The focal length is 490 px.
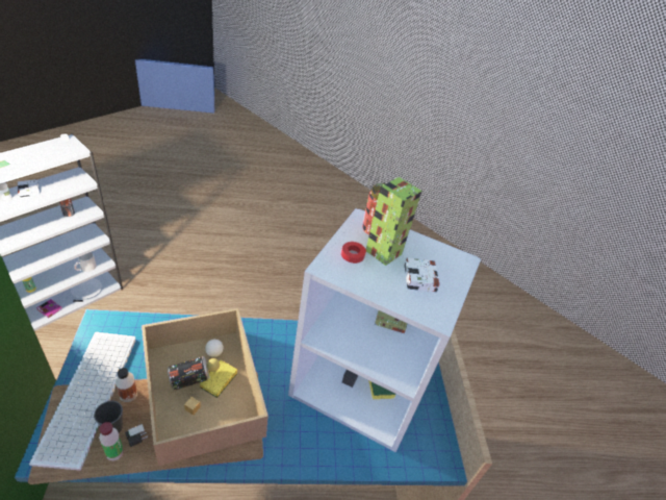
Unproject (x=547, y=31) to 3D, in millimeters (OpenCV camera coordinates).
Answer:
(1080, -1096, 2455)

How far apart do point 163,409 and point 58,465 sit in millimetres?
289

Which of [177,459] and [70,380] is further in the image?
[70,380]

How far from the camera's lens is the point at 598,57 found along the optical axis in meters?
2.344

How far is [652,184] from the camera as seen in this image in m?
2.406

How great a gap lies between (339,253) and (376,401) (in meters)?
0.578

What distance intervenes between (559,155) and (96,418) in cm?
250.8

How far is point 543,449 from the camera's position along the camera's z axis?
2373mm

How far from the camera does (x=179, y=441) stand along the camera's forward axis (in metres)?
1.282

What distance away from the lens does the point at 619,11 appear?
221.1 centimetres

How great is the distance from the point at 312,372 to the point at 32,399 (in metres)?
1.059

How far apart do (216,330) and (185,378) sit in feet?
0.755

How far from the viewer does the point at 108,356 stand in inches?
60.59

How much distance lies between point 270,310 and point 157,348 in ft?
3.950

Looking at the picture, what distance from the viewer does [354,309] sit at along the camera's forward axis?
1463mm

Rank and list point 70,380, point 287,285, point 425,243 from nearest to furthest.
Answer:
point 425,243
point 70,380
point 287,285

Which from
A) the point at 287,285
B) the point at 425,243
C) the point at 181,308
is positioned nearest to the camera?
the point at 425,243

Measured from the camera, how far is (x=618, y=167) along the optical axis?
2483 mm

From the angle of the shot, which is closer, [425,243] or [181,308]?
[425,243]

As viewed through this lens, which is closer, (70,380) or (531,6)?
(70,380)

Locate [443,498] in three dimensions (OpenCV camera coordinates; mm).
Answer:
(360, 805, 1584)

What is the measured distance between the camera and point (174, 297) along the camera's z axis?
2.766 metres

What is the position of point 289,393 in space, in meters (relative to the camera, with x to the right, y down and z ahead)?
(-0.135, 0.449, 1.531)
